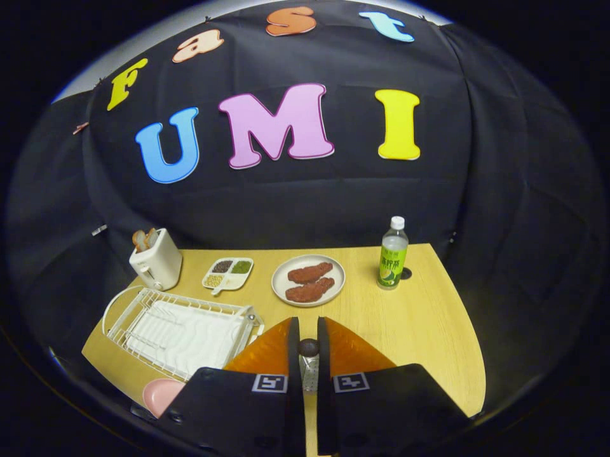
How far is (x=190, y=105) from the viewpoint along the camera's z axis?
0.541m

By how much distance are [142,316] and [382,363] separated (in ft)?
2.333

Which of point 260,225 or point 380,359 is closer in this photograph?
point 380,359

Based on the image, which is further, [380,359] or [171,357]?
[171,357]

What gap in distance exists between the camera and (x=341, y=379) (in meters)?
0.061

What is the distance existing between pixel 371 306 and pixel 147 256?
66.2 cm

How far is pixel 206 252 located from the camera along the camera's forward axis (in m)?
0.781

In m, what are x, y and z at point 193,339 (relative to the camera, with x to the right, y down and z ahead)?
(-0.278, 0.309, 0.386)

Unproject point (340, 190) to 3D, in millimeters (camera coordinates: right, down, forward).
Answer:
(120, -152, 696)

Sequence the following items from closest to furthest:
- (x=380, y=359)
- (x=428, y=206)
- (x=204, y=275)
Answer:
(x=380, y=359)
(x=204, y=275)
(x=428, y=206)

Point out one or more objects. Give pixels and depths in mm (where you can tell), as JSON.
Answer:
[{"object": "small wooden worktop", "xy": [406, 317], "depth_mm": 389}, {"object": "white toaster", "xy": [157, 260], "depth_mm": 532}, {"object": "white wire dish rack", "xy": [178, 330]}, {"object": "spoon", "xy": [309, 365]}, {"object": "drink bottle", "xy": [393, 255], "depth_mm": 426}]

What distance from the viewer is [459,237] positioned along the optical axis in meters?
0.757

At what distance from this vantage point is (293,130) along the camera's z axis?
60.0 cm

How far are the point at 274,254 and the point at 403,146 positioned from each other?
2.044 feet

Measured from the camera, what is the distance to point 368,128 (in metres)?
0.584

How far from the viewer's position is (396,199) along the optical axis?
70.4 cm

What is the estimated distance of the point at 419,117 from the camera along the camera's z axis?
540 mm

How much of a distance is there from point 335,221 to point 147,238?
685mm
